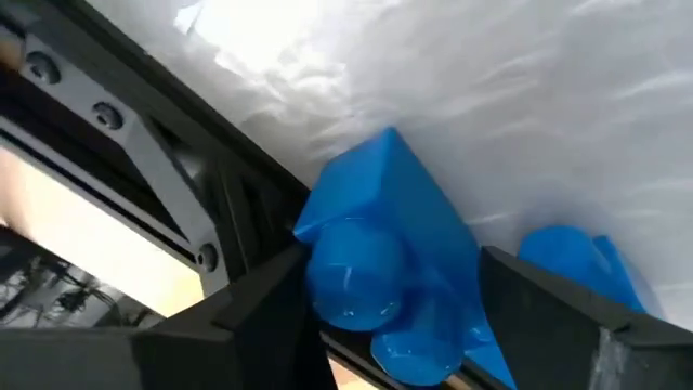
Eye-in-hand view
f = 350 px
Depth estimate for pixel (285,49), please. (in inches) Leave out the unit. 4.4
Depth estimate for pixel (384,242), please. (in inches) Leave out the unit. 3.7
Depth estimate for pixel (427,118), please. (in inches) Leave out the unit. 4.5
Depth estimate for pixel (528,364), please. (in inches) Leave out the unit. 3.0
